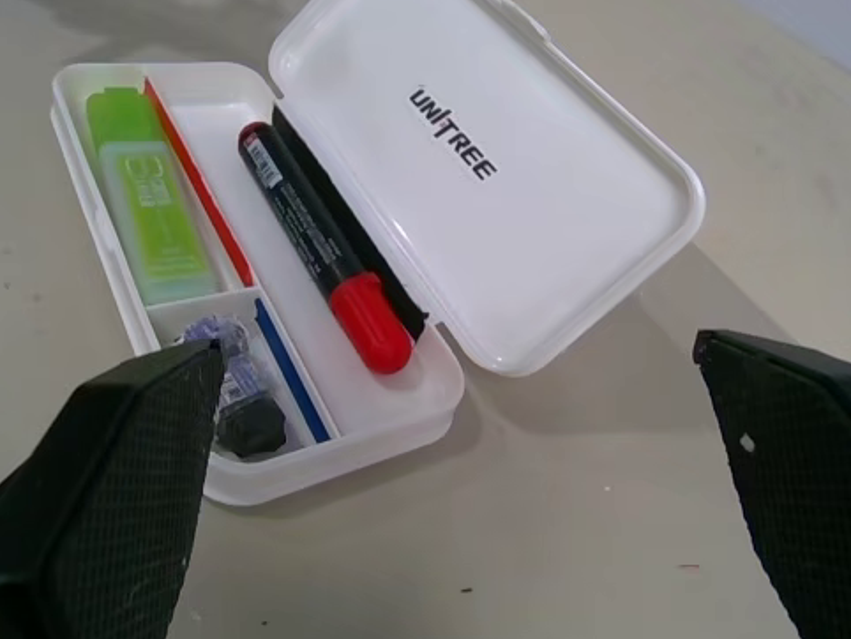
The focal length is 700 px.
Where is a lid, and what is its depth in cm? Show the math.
Position in the image: (512, 195)
Edge pixels: (379, 245), (563, 53)
Apparent size = √((563 - 379)² + (245 - 53)²) = 266 px
True size ≈ 9.2 cm
Depth = focal length · true size / apparent size = 700 · 9.2 / 266 = 24.2 cm
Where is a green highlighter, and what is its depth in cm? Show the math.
Position in the image: (147, 205)
Edge pixels: (107, 208), (179, 183)
Apparent size = √((179 - 107)² + (208 - 183)²) = 76 px
True size ≈ 2.6 cm
Depth = focal length · true size / apparent size = 700 · 2.6 / 76 = 23.9 cm
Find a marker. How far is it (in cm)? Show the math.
Position in the image: (352, 288)
Edge pixels: (302, 260), (343, 236)
Apparent size = √((343 - 302)² + (260 - 236)²) = 48 px
True size ≈ 1.7 cm
Depth = focal length · true size / apparent size = 700 · 1.7 / 48 = 24.8 cm
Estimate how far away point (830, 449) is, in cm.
7.2
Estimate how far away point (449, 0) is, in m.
0.27
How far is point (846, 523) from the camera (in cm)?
6.9
